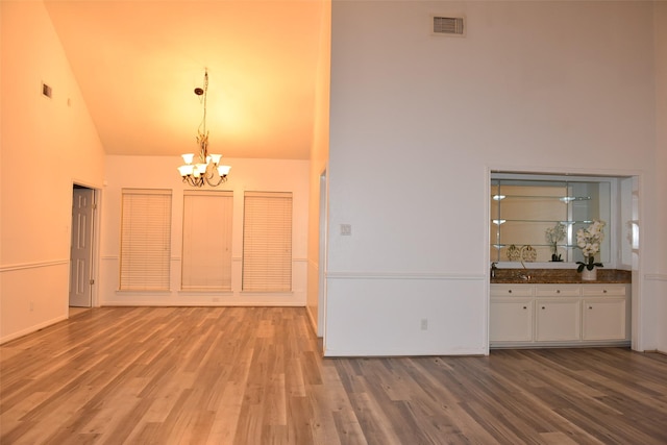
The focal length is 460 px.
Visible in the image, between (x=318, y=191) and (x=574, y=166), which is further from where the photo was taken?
(x=318, y=191)

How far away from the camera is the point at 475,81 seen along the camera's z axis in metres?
5.12

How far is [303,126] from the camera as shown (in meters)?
7.67

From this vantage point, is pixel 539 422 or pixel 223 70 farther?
pixel 223 70

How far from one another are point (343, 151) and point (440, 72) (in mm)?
1404

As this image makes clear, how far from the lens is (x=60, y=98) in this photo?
6.37 m

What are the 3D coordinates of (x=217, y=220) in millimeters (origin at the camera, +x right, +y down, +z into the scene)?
(-2148, -39, 8516)

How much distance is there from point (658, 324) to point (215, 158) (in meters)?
5.69

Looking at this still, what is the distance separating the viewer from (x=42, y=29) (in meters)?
5.82

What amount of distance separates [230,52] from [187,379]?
4.39 metres

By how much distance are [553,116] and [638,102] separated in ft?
3.54

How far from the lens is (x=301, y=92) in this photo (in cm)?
704

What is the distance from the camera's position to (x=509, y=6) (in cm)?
514

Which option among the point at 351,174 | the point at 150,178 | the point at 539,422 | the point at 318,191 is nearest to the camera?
the point at 539,422

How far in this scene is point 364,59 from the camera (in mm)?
4980

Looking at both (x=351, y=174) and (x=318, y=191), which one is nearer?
(x=351, y=174)

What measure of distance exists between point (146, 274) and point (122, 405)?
17.3ft

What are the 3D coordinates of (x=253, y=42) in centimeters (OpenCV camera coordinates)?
(-108, -245, 625)

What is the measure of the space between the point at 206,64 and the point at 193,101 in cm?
83

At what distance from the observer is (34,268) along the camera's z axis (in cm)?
588

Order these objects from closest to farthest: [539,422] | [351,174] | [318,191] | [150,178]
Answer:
1. [539,422]
2. [351,174]
3. [318,191]
4. [150,178]

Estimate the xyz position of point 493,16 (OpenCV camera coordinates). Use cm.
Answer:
(178, -230, 513)

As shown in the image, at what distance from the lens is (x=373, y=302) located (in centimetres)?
491
